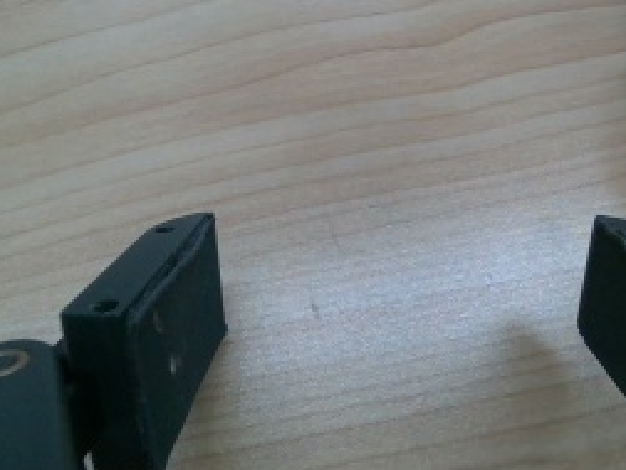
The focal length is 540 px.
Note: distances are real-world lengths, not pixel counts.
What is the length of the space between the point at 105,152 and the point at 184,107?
0.85 inches

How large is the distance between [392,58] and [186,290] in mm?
93

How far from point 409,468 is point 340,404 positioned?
0.058 ft

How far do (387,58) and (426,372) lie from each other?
0.085 meters

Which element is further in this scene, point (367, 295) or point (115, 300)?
point (367, 295)

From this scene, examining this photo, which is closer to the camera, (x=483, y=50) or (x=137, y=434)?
(x=137, y=434)

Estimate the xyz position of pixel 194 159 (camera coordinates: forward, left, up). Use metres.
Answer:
(0.130, 0.027, 0.018)

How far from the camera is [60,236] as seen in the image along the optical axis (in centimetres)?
12.2

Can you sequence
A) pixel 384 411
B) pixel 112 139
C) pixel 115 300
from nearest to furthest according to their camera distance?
pixel 115 300, pixel 384 411, pixel 112 139

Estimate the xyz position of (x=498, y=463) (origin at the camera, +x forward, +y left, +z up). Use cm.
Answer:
(9.8, -3.6, -4.4)

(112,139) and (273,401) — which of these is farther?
(112,139)

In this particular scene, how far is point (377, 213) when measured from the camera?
0.123 metres

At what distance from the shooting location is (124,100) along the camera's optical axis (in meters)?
0.138

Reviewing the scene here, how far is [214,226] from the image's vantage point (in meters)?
0.095

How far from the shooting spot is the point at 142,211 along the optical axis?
0.124 m

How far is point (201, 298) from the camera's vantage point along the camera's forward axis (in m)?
0.088

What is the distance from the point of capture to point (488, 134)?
0.133m

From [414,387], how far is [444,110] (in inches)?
2.82

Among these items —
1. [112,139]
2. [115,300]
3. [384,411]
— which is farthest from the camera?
[112,139]

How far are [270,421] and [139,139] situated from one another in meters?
0.073

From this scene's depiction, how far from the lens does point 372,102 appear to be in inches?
5.43

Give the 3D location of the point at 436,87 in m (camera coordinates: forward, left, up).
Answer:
(0.140, -0.033, 0.039)

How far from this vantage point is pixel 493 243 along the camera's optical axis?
11.9 cm
